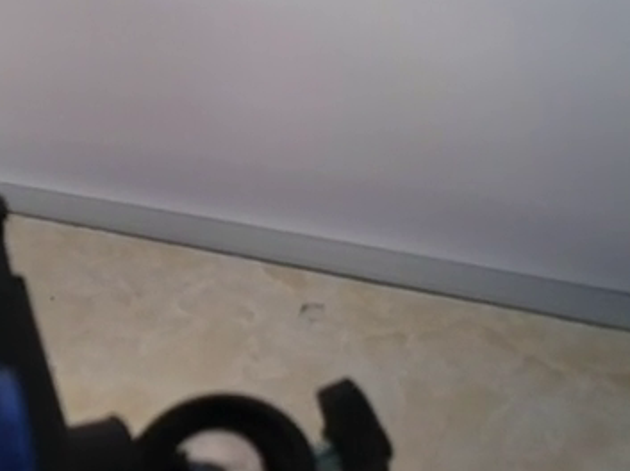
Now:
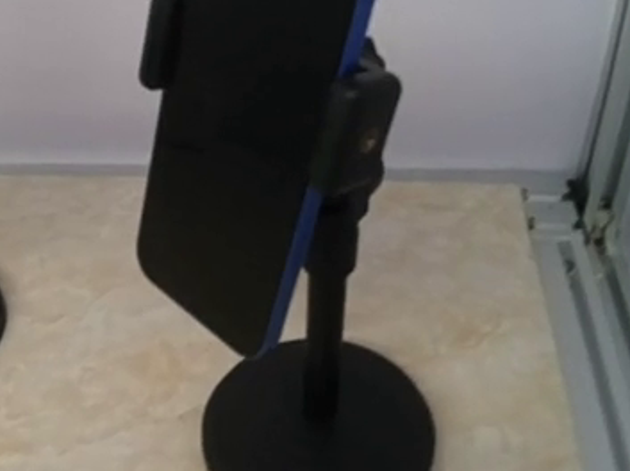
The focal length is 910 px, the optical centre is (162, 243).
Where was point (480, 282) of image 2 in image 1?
out of view
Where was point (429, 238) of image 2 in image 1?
[610, 443]
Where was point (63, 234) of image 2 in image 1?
[93, 336]
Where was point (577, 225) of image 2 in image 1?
out of view
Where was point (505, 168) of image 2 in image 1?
out of view
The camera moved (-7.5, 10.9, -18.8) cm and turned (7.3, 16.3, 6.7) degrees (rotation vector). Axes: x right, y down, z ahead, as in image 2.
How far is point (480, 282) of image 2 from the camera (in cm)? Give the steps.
In image 1: out of view, so can't triangulate
Estimated depth ≈ 51.0 cm
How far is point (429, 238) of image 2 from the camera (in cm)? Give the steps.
In image 1: (610, 443)
Lens distortion: too large to triangulate
Estimated depth ≈ 54.2 cm
